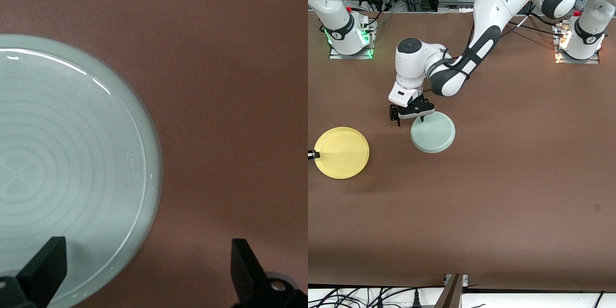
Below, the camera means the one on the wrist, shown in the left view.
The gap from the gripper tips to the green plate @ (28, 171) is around 0.088 m.
